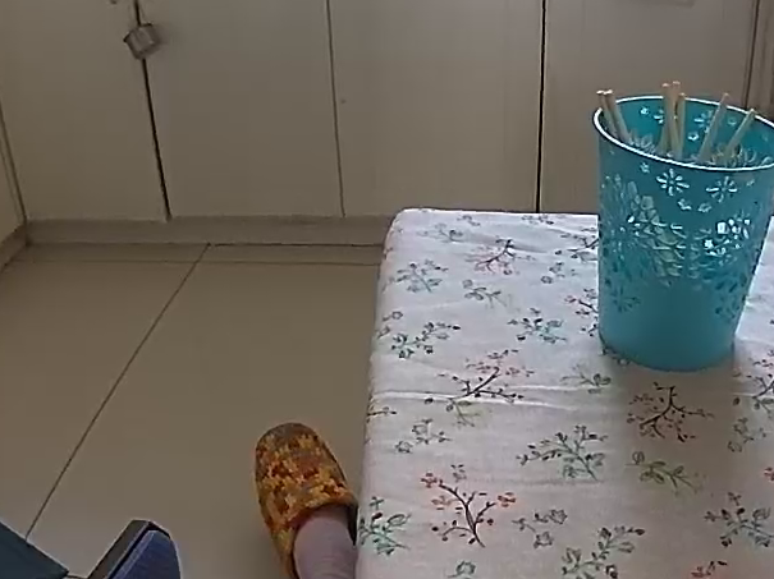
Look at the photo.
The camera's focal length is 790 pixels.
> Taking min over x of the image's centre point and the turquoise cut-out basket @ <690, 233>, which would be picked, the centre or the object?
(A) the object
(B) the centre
(B) the centre
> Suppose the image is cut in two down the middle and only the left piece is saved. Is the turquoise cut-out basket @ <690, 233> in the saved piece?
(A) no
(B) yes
(A) no
